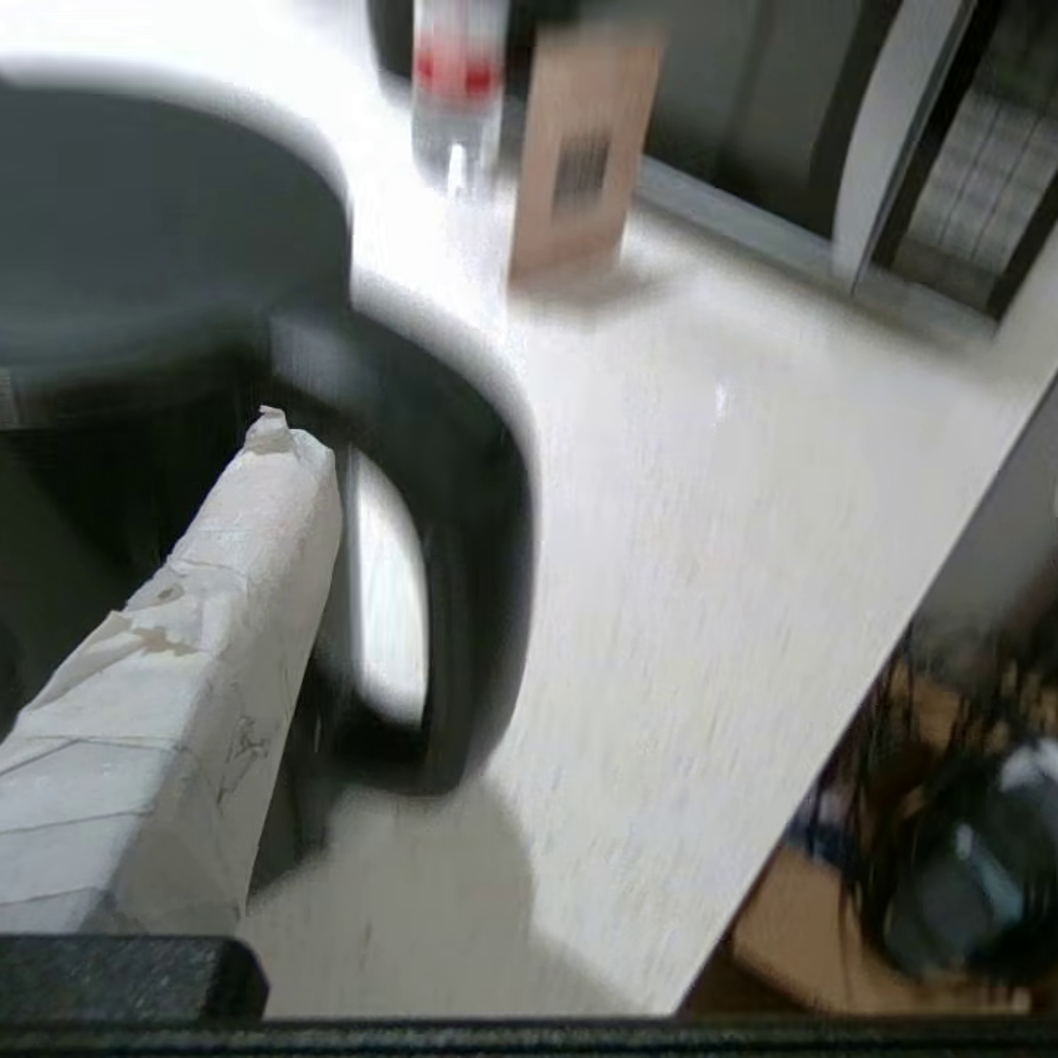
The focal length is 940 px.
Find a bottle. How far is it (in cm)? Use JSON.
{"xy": [475, 71], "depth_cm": 58.9}
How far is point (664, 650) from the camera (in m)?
0.42
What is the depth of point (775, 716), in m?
0.41
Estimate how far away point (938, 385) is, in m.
0.65
